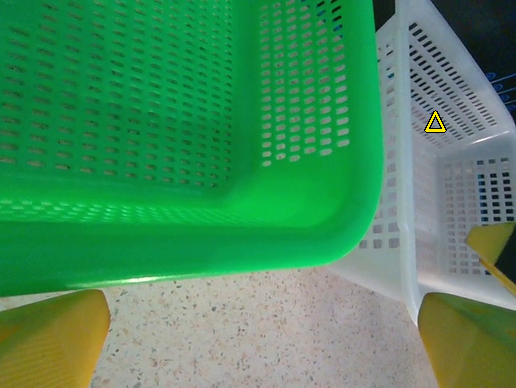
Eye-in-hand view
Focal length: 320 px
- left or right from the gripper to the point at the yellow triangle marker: right
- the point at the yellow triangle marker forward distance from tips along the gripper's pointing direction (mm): 351
